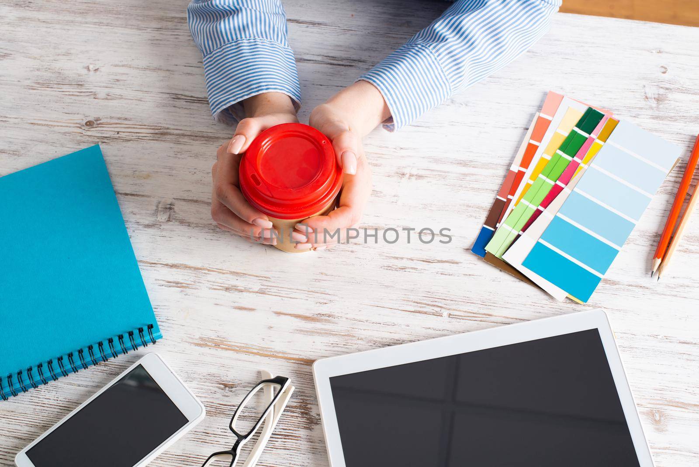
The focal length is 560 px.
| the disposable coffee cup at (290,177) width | 9.1 cm |
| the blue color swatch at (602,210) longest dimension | 16.5 cm |
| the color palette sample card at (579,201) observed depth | 51.6 cm |
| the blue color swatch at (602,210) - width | 6.5 cm |
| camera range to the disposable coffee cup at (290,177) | 39.3 cm |
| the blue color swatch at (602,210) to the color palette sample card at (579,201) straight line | 2.2 cm |
